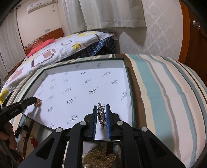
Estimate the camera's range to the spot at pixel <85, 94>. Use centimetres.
About 18.6 centimetres.
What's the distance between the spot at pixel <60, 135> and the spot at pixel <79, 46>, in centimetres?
About 72.6 centimetres.
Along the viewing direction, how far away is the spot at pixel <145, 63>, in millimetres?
About 234 millimetres.
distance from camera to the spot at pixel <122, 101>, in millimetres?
About 155 millimetres.
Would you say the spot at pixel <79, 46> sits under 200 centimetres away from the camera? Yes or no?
Yes.
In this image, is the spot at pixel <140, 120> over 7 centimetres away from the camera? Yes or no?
Yes.
